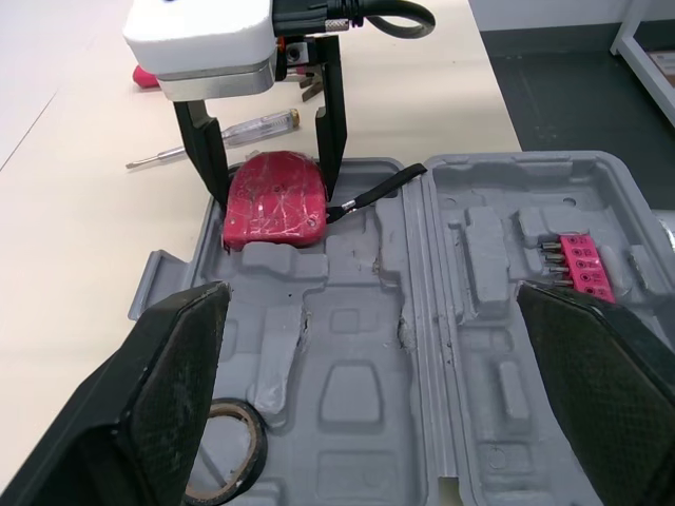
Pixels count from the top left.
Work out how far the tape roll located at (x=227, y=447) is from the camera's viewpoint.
181 mm
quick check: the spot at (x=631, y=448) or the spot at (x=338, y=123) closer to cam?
the spot at (x=631, y=448)
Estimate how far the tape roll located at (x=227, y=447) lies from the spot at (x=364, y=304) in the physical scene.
94 mm
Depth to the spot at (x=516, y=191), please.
252 mm
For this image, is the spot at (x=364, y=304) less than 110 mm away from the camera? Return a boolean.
false
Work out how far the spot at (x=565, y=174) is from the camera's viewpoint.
252 mm
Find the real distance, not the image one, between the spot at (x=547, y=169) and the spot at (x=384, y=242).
114 mm
